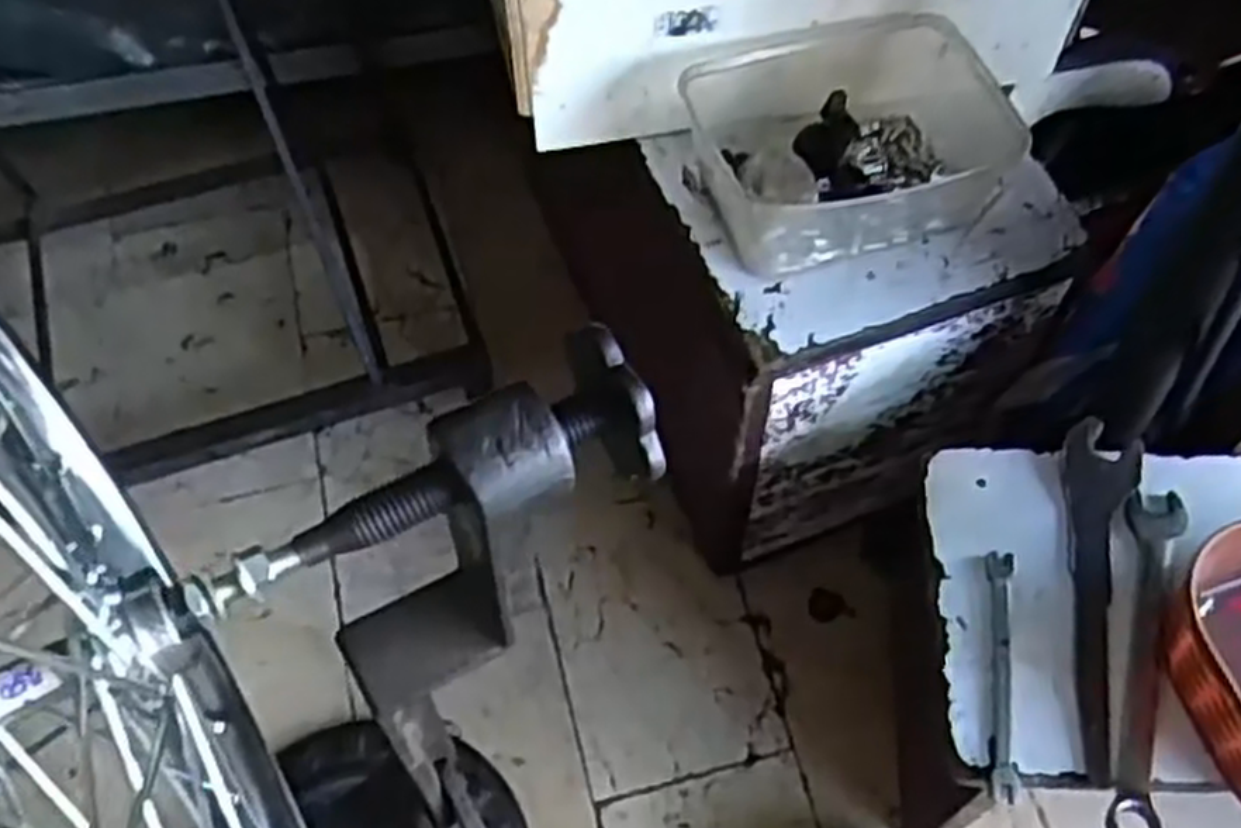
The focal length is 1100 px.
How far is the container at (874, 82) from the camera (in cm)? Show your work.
Edge pixels: (704, 178), (1009, 100)
True size parallel to the image plane: about 18.5 cm
Apparent size = sqrt((1009 - 704)^2 + (178 - 100)^2) = 315 px
Depth = focal length * true size / apparent size = 1100 * 18.5 / 315 = 64.6 cm
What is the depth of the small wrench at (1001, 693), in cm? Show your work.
Edge pixels: (1001, 552), (1006, 806)
True size parallel to the image plane: about 13.4 cm
Apparent size = sqrt((1006 - 1001)^2 + (806 - 552)^2) = 254 px
Depth = focal length * true size / apparent size = 1100 * 13.4 / 254 = 58.0 cm
